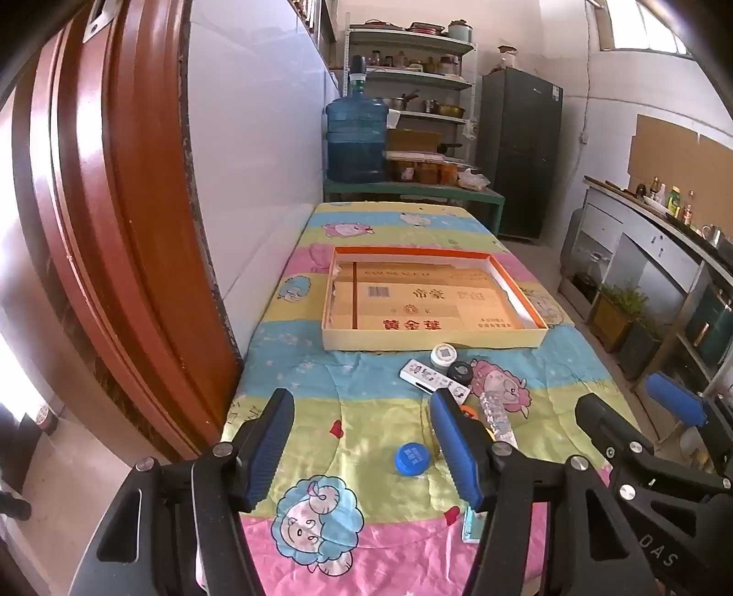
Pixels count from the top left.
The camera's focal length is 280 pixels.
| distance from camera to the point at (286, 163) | 48.0 centimetres |
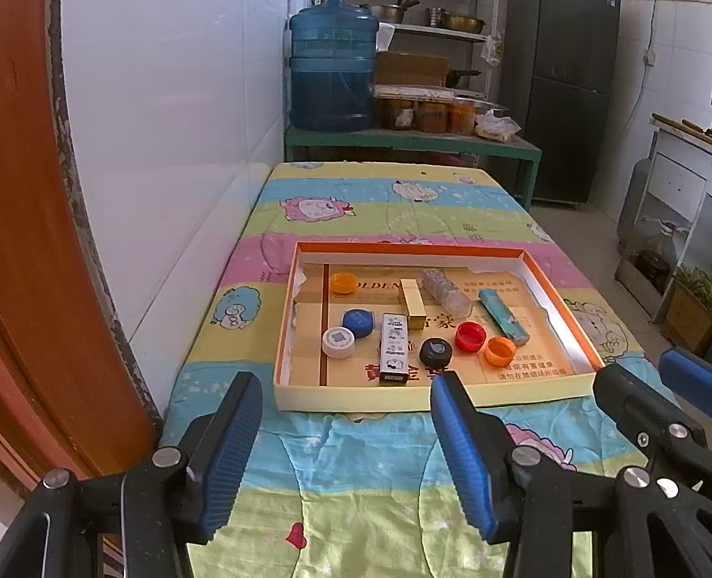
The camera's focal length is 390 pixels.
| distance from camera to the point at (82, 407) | 19.2 centimetres |
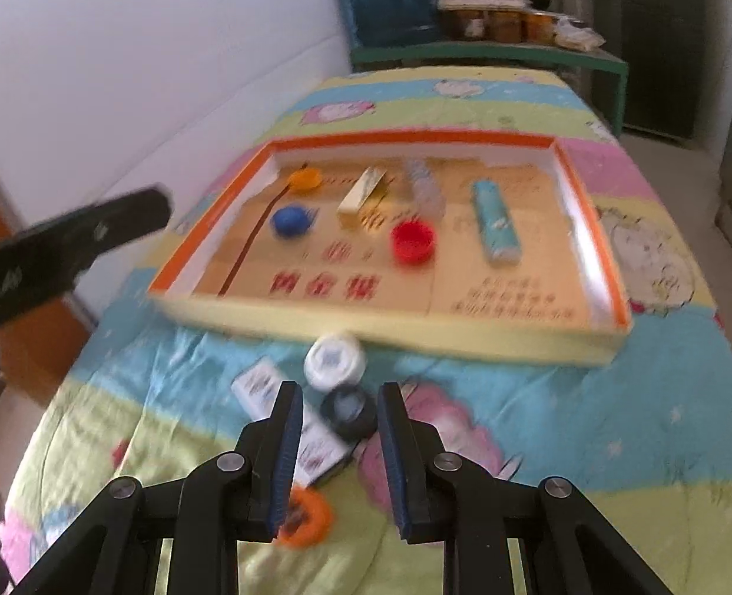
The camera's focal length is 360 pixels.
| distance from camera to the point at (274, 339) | 21.8 centimetres |
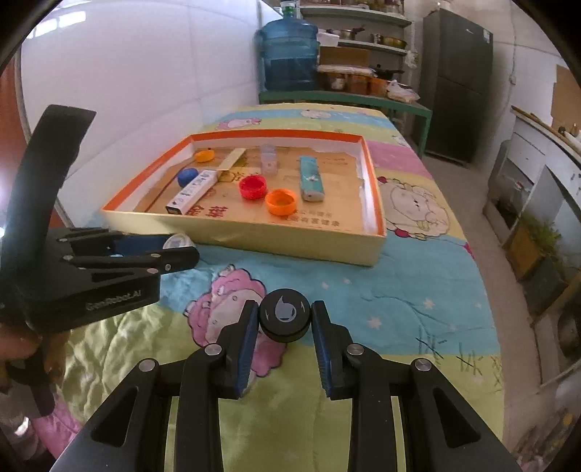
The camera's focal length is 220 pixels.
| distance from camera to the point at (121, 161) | 29.7 centimetres |
